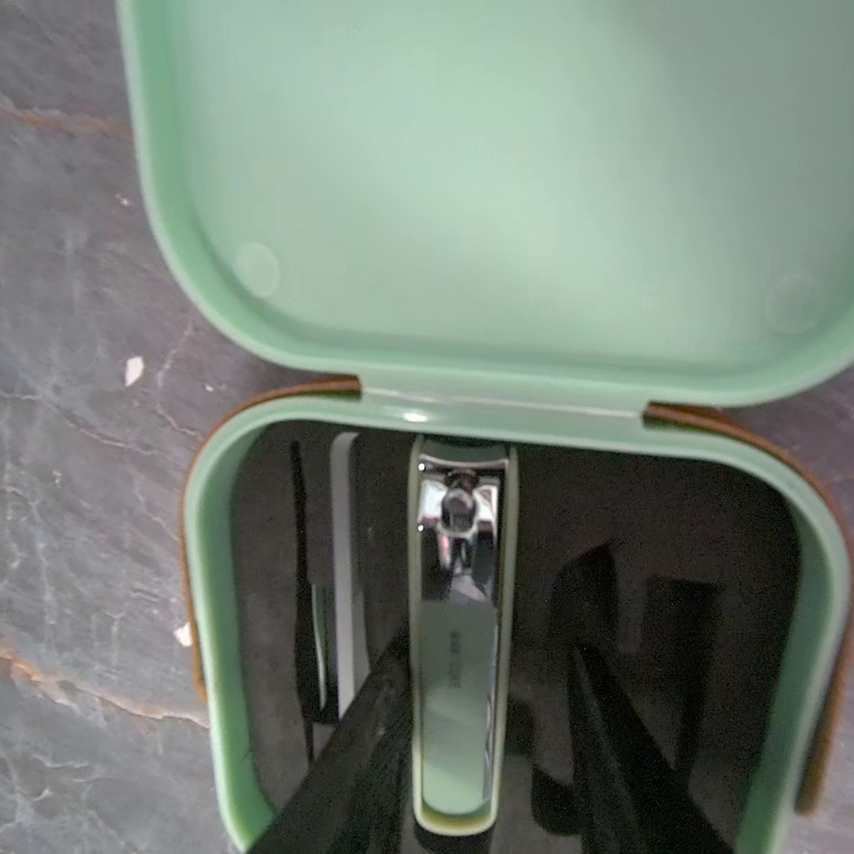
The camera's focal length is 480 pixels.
Tell me how to nudge the arm so it's aiming right at the green-topped clipper at (462, 592). Just 6mm to the left and 25mm up.
How far is the green-topped clipper at (462, 592) from where the picture was taken? The green-topped clipper at (462, 592) sits about 83mm away.
